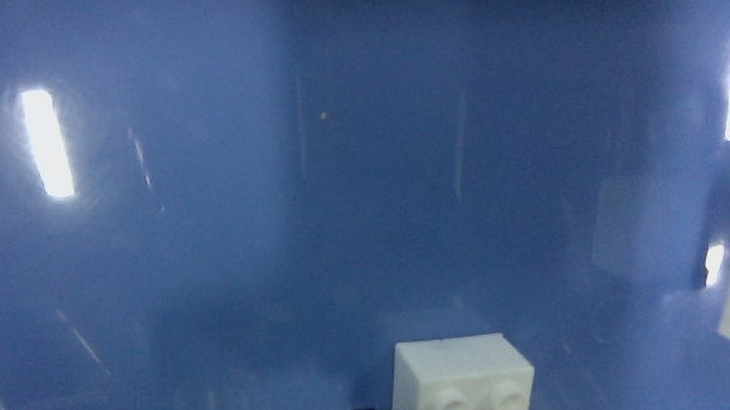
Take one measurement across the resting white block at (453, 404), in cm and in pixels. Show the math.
Real span: about 3.6 cm
Edge pixels: (393, 404), (529, 404)
Span in the image = 529 - 393 = 136 px
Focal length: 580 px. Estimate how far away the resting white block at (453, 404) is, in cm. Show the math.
Depth = focal length * real span / span in the image = 580 * 3.6 / 136 = 15.4 cm
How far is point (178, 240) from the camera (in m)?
0.14
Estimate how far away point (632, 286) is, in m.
0.17
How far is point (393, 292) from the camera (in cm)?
15.9
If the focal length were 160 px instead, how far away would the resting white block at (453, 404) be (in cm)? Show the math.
Depth = focal length * real span / span in the image = 160 * 3.6 / 136 = 4.2 cm
